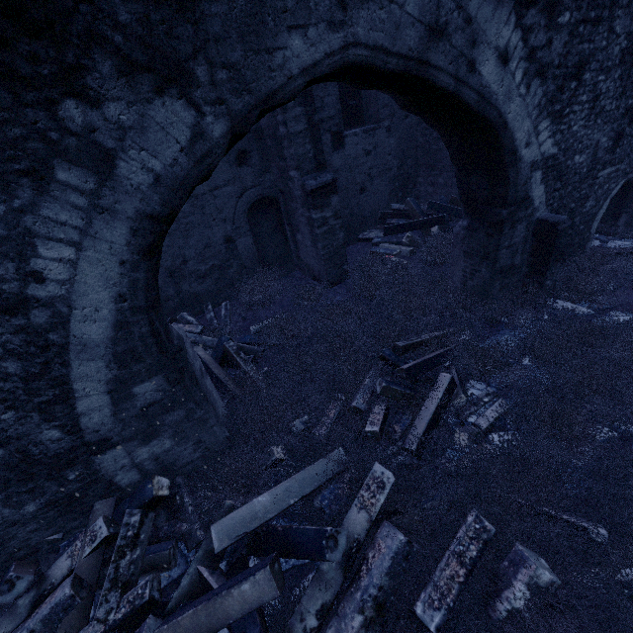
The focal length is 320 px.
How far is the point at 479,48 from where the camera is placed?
2963mm

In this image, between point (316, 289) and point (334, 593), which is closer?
point (334, 593)

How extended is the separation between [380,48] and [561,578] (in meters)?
4.27

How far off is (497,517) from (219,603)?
225 cm

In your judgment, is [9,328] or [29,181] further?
[9,328]

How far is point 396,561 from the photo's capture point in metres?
2.40

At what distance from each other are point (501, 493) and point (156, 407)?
3.23m

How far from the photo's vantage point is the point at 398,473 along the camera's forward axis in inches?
124

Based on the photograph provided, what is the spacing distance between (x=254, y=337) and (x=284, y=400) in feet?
6.10

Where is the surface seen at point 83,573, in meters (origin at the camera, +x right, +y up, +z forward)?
(-2.11, -2.33, 2.87)

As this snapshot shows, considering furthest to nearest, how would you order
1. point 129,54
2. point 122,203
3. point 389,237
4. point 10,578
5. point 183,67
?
point 389,237 > point 10,578 > point 122,203 > point 183,67 > point 129,54

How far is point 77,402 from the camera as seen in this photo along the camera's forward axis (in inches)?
107

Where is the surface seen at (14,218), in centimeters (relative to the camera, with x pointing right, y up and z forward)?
(-192, 63, 202)

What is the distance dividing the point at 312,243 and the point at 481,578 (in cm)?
572

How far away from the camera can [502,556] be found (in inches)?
97.6

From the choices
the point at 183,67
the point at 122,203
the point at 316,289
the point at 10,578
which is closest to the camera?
the point at 183,67

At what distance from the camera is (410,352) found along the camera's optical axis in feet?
14.4

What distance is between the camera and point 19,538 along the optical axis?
2.95 meters

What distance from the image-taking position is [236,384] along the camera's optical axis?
469 centimetres

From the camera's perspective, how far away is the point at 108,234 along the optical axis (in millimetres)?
2291

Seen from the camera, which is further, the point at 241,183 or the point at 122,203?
the point at 241,183

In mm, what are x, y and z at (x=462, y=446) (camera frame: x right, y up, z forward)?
(1484, -1323, 3219)

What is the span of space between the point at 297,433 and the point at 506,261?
3888mm
